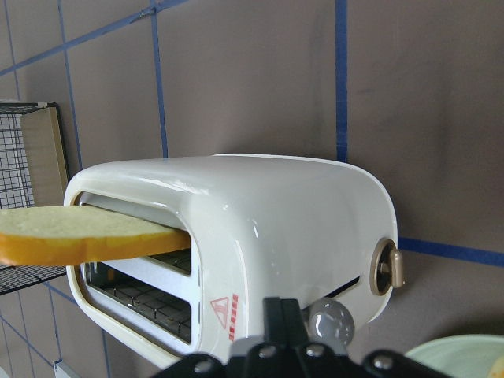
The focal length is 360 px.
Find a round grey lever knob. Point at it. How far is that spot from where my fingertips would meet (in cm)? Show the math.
Where the fingertips would meet: at (281, 323), depth ≈ 16.0 cm
Round grey lever knob: at (328, 321), depth ≈ 17.1 cm
Ahead = object depth - fingertip depth = 17.1 - 16.0 = 1.1 cm
Right of the fingertips ≈ 2.3 cm
Down from the fingertips ≈ 0.3 cm
Straight-line distance = √(ahead² + right² + down²) = √(1.1² + 2.3² + 0.3²) = 2.6 cm
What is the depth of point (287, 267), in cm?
17.6
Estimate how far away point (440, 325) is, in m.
0.279
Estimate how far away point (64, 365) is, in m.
0.842
